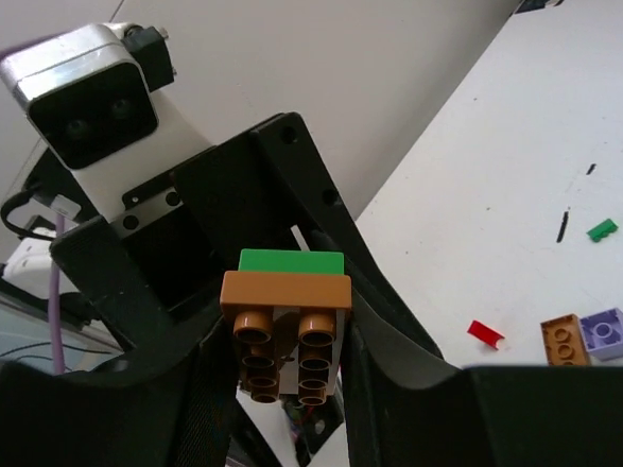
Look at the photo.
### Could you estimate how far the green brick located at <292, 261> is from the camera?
around 126 mm

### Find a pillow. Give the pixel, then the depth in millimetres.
This photo doesn't show any pillow.

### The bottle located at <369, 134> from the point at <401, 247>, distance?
I don't see any bottle in this image.

